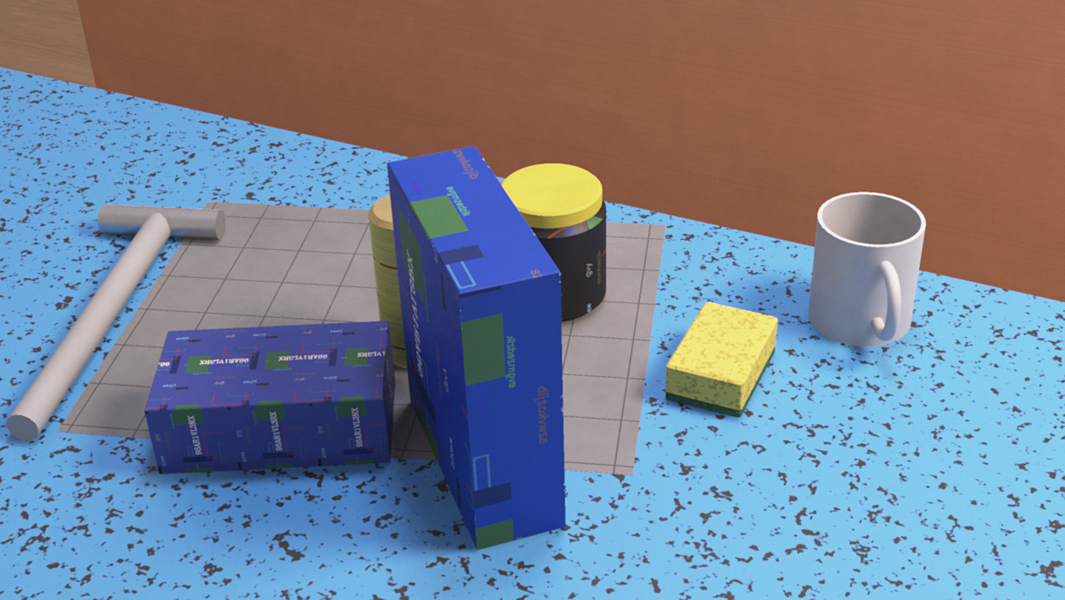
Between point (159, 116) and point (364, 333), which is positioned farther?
point (159, 116)

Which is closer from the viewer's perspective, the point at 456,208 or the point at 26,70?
the point at 456,208

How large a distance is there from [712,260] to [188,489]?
48.7 centimetres

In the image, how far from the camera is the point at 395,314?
1.07m

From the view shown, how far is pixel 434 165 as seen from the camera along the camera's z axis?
0.95 metres

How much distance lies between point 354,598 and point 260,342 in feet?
0.74

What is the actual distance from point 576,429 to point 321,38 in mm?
858

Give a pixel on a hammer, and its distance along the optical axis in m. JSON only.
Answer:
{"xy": [109, 300], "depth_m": 1.154}

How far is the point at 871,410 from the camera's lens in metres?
1.04

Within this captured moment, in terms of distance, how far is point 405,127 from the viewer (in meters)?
1.74

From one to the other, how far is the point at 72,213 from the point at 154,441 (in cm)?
40.8

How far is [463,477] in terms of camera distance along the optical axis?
3.036 feet

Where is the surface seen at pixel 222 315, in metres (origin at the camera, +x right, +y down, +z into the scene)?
(-0.258, 0.013, 1.171)

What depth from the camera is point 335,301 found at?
1.18 m

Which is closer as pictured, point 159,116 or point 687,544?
point 687,544

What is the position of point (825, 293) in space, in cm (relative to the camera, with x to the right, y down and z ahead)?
(23.0, -0.5, 110.4)

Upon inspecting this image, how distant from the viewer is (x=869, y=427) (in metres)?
1.03

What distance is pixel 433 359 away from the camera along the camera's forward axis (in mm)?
941
